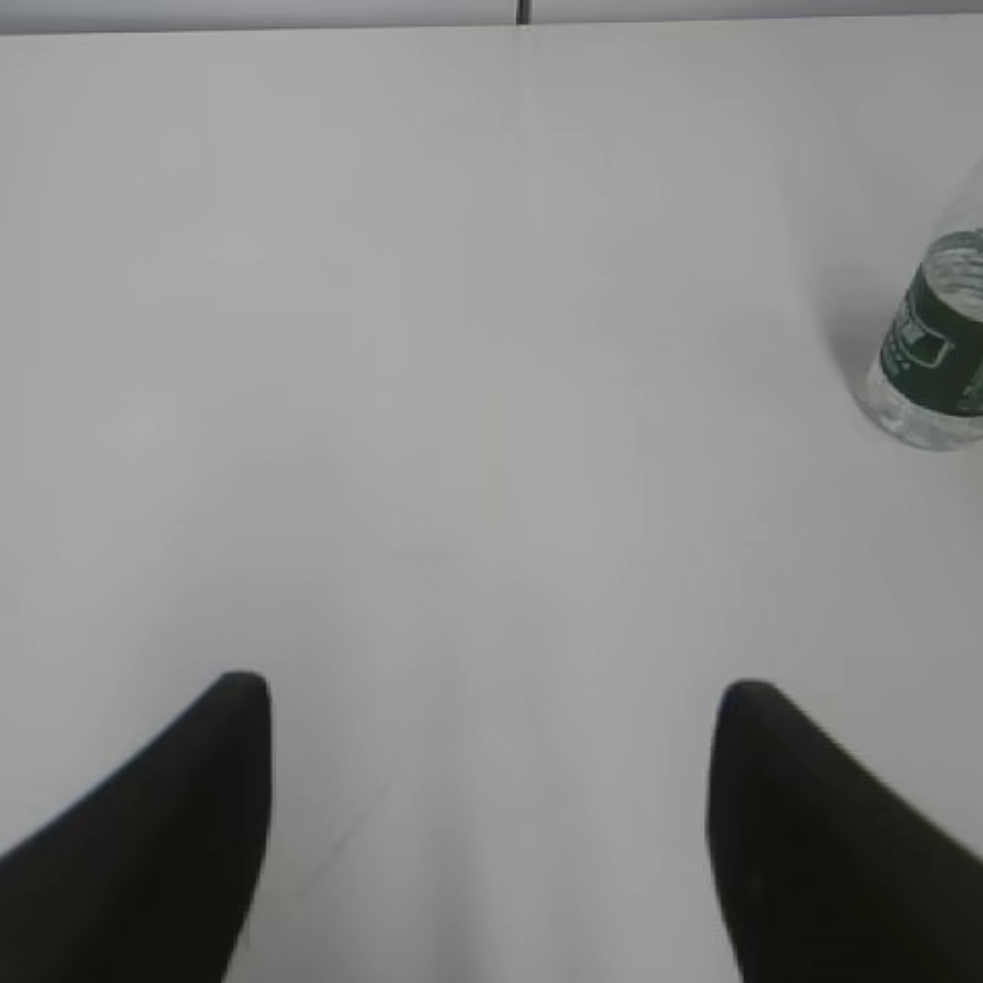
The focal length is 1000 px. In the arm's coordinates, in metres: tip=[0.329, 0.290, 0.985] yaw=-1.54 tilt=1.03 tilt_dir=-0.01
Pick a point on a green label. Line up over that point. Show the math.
Green label: pixel (955, 363)
Where the gripper would land: below the image
Offset right in the image ≈ 0.187 m
Offset up in the image ≈ 0.225 m
Image right, in the arm's axes = (cos(yaw), sin(yaw)) = (cos(-1.54), sin(-1.54)) = (0.031, -1.000)
Image up, in the arm's axes = (-sin(yaw), cos(yaw)) = (1.000, 0.031)
Move = offset right · image right + offset up · image up = 0.187 · (0.031, -1.000) + 0.225 · (1.000, 0.031) = (0.231, -0.180) m
Goal = tip + move = (0.329, 0.290) + (0.231, -0.180) = (0.560, 0.110) m
Distance to move = √(0.231² + (-0.180)²) = 0.293 m
Already lined up (within 0.02 m)? 0.293 ≥ 0.02, so no
